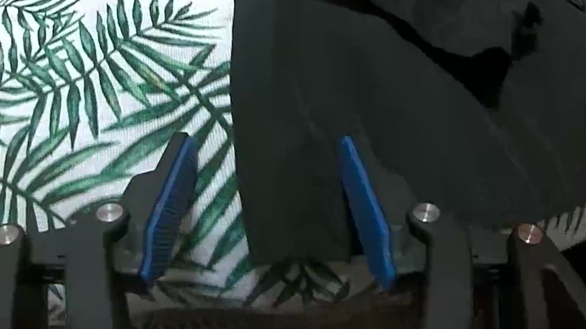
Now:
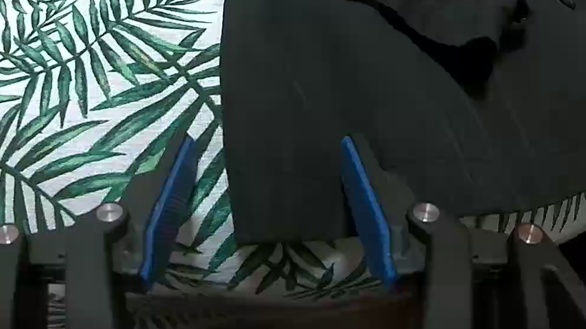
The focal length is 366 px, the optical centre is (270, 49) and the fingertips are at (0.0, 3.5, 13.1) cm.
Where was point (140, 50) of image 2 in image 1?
[150, 70]
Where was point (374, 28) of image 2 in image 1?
[385, 41]
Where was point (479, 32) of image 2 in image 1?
[491, 42]
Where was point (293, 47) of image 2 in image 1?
[306, 63]
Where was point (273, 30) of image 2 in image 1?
[285, 46]
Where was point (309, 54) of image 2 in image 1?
[323, 70]
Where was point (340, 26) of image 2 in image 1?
[350, 41]
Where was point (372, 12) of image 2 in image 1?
[383, 25]
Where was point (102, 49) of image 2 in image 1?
[111, 68]
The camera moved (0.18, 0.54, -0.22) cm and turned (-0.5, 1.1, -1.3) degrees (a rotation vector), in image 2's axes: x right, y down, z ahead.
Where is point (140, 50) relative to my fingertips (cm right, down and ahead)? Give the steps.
Match in image 1: (150, 70)
Lens distortion: too large to triangulate
Depth ~ 15.2 cm
Right of the camera ~ -5.6 cm
Down from the camera ~ 0.0 cm
From the fingertips = (right, down, depth) - fingertips = (-5.6, 0.0, 15.2) - (0.0, 3.5, 13.1) = (-5.6, -3.5, 2.1) cm
Would closing now pinch that exact spot? no
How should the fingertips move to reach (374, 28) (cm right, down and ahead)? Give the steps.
Match in image 1: (385, 41)
Lens distortion: too large to triangulate
Depth ~ 15.9 cm
Right of the camera = (x - centre x) * depth / focal length = (374 - 270) * 15.9 / 366 = 4.5 cm
Down from the camera = (y - centre y) * depth / focal length = (28 - 49) * 15.9 / 366 = -0.9 cm
From the fingertips = (right, down, depth) - fingertips = (4.5, -0.9, 15.9) - (0.0, 3.5, 13.1) = (4.5, -4.4, 2.8) cm
Would closing now pinch that exact spot? no
